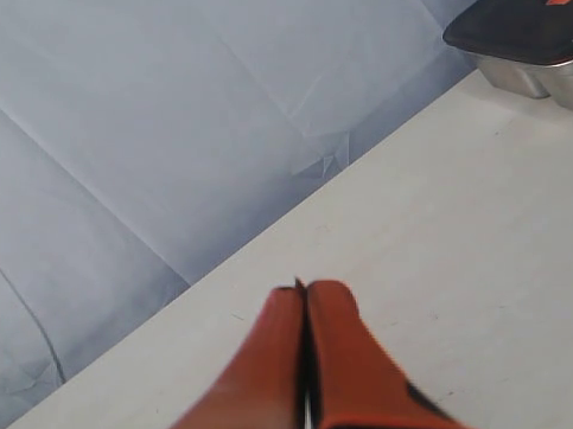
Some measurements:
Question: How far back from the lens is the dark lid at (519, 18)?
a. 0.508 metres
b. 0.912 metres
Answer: a. 0.508 metres

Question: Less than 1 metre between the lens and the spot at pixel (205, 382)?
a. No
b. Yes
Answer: b. Yes

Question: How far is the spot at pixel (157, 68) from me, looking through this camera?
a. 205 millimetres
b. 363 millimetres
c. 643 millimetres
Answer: c. 643 millimetres

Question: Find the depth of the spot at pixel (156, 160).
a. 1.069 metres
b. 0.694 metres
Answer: b. 0.694 metres

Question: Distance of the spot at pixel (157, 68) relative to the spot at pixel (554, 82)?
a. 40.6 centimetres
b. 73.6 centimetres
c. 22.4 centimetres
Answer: a. 40.6 centimetres

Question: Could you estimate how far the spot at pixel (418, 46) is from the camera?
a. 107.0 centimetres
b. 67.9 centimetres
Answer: b. 67.9 centimetres

